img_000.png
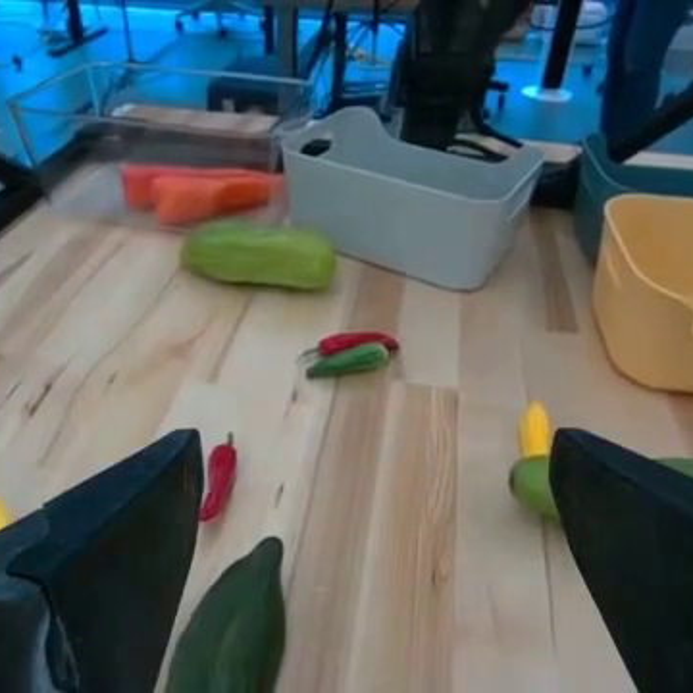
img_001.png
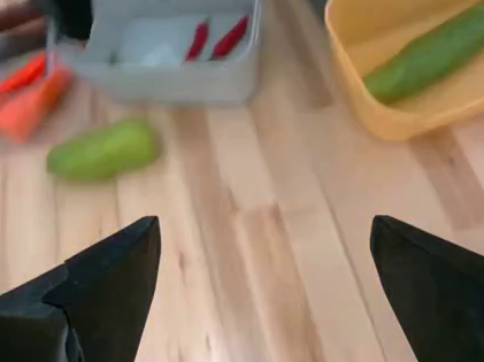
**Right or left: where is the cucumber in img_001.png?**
Right

